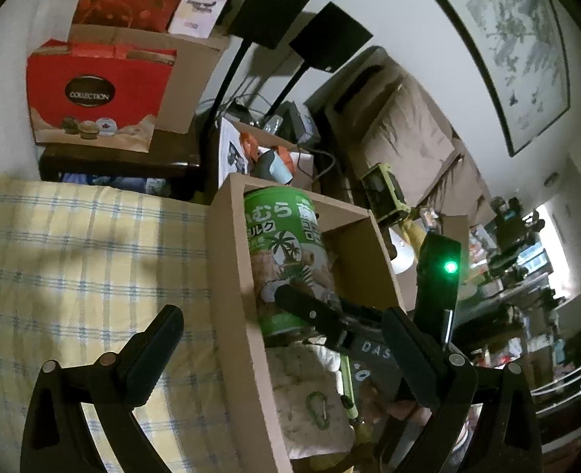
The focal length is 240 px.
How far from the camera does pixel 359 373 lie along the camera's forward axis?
268 millimetres

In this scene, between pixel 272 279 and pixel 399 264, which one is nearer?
pixel 272 279

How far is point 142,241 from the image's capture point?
0.237m

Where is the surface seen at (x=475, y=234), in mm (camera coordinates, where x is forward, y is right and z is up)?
(1525, 1483, 17)

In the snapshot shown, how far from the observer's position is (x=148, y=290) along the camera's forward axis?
21.9cm

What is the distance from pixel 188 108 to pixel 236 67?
0.230m

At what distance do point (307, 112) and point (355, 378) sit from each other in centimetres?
96.8

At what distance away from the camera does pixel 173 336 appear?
89 mm

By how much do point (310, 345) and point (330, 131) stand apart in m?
0.759

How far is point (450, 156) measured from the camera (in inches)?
42.02

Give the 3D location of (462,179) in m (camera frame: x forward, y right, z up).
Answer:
(1.155, 1.033, 0.338)

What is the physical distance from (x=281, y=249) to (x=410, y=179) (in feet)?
3.051

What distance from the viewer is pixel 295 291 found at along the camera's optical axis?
0.182 meters

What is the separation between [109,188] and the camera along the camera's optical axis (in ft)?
0.764

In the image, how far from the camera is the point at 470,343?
1.574 m

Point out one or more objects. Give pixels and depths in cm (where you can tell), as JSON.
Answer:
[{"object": "cream fabric bag", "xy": [307, 398], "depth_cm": 21.7}, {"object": "red gift bag", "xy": [91, 99]}, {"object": "yellow checked cloth", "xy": [68, 260]}]

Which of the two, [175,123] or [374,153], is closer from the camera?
[175,123]
